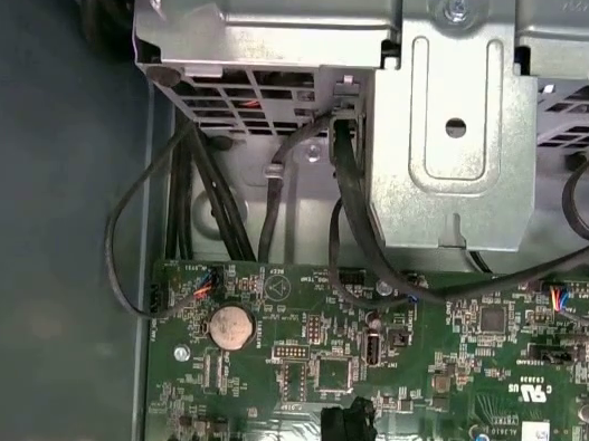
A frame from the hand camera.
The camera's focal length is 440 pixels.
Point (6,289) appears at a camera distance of 12 cm.
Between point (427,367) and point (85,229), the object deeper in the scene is point (427,367).
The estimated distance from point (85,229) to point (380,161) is 11 cm.
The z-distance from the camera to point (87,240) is 16 cm.
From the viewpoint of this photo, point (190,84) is 16 cm away.
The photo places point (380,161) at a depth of 13 cm.
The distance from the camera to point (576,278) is 20 cm.
